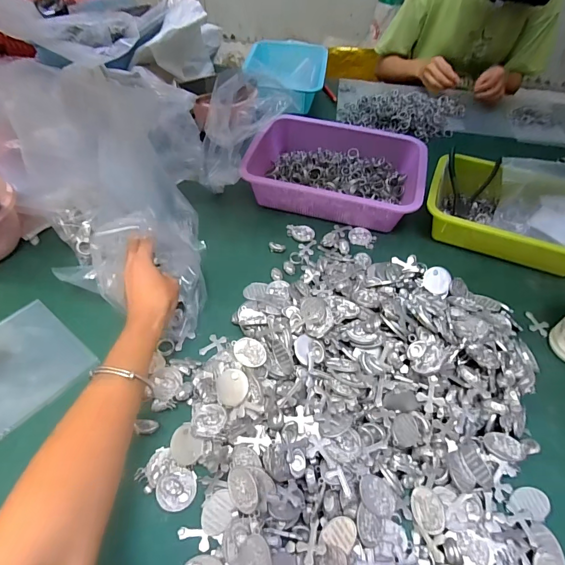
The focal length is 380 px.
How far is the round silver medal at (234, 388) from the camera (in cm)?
41.5
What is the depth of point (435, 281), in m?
0.54
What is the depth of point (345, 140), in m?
0.66
